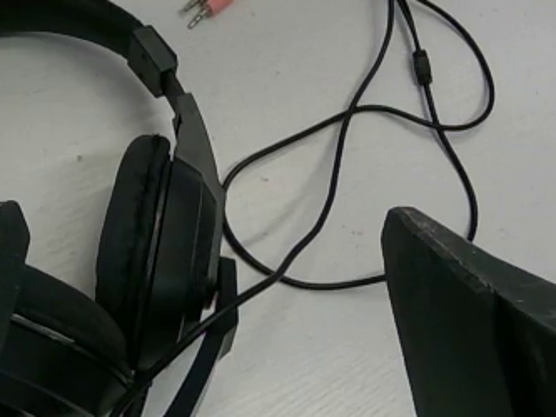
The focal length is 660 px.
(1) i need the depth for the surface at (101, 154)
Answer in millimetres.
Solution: Roughly 313mm from the viewpoint.
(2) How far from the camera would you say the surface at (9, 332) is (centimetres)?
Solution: Maybe 20.1cm.
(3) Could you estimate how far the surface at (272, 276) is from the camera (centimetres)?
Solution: I'd estimate 32.2cm.
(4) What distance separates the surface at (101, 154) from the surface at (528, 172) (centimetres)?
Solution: Around 25.5cm, point to point.
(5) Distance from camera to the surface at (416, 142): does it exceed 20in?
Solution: Nope
